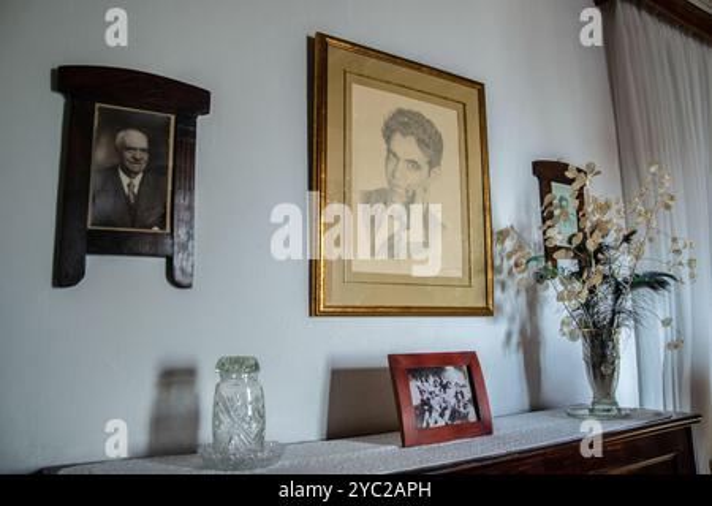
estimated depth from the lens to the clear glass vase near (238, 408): 1.22 meters.
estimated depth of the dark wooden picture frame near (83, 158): 1.23 meters.
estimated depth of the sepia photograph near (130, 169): 1.27 meters.
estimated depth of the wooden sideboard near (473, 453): 1.26 meters.
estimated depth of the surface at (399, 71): 1.60 meters.
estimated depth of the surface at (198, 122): 1.35 meters.
